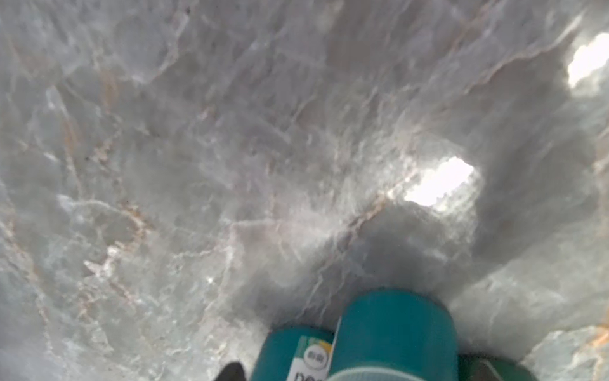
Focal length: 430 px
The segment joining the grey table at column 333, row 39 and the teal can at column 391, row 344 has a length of 6.6 cm.
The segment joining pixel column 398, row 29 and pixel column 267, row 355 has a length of 9.5 cm.
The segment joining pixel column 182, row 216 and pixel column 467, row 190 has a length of 7.6 cm.
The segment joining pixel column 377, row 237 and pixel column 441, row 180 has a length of 2.3 cm.
